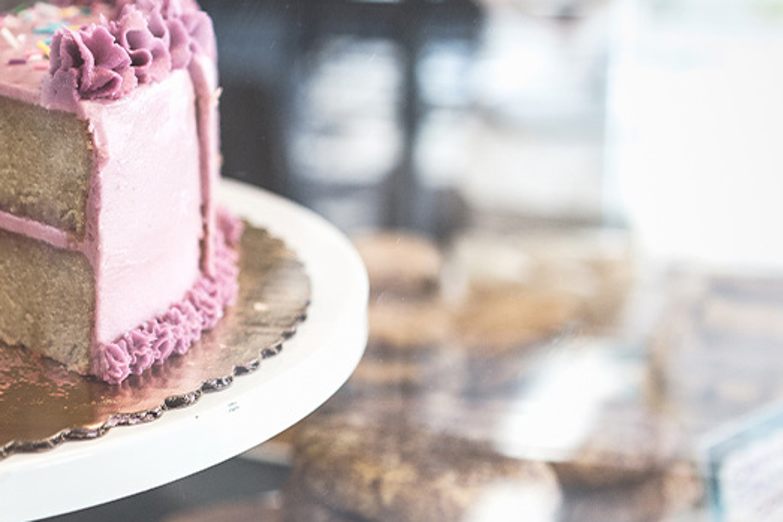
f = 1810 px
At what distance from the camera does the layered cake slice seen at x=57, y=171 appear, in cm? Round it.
~55 centimeters
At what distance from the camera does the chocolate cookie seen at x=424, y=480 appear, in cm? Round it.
~61 centimeters
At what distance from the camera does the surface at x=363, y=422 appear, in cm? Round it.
~63 centimeters
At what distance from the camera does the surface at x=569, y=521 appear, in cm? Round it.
~62 centimeters
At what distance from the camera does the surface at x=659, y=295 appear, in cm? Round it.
~81 centimeters
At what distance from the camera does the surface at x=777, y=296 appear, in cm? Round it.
~78 centimeters
